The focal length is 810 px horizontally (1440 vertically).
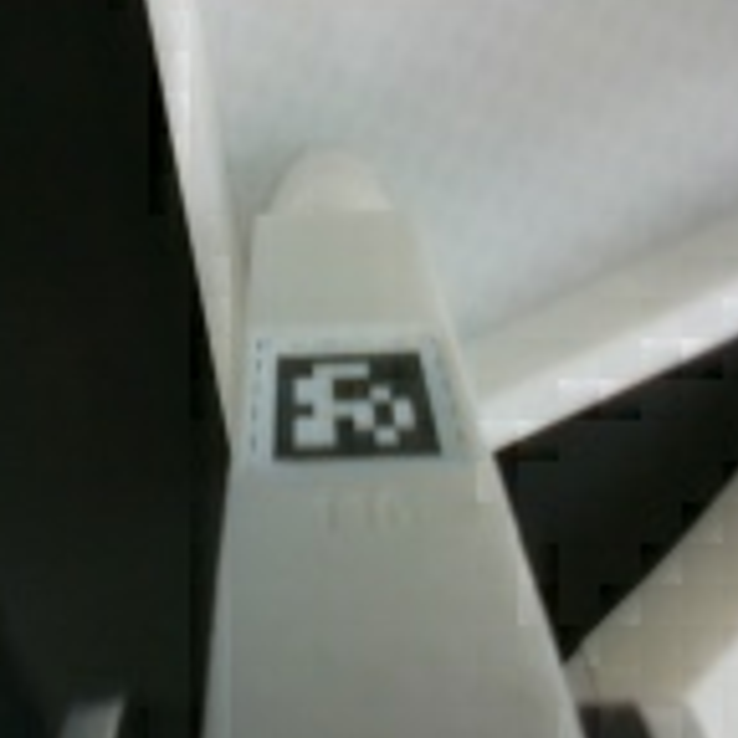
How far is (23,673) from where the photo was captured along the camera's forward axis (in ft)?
0.66

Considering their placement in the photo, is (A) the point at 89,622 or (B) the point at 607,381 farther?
(A) the point at 89,622

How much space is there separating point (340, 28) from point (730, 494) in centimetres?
11.6

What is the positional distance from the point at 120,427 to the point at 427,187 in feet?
0.26

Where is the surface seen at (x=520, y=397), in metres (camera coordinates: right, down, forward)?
(0.031, 0.003, 0.170)

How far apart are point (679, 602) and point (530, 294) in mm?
55

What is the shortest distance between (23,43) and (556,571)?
14.6cm

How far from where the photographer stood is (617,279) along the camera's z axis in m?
0.19

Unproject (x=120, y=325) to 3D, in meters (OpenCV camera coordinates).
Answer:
(-0.059, -0.006, 0.188)

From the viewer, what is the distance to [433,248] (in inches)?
7.51

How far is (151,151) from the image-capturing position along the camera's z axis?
18.2 cm

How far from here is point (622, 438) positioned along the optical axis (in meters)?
0.20

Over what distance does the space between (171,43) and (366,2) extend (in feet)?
0.15

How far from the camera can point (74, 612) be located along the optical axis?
199 mm

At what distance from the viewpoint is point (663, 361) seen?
172 mm

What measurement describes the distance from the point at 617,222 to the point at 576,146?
0.58 inches

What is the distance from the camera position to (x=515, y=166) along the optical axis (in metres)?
0.19

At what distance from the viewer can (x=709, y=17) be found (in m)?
0.19

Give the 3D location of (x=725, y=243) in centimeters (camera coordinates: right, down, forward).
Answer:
(8.1, -1.6, 19.0)
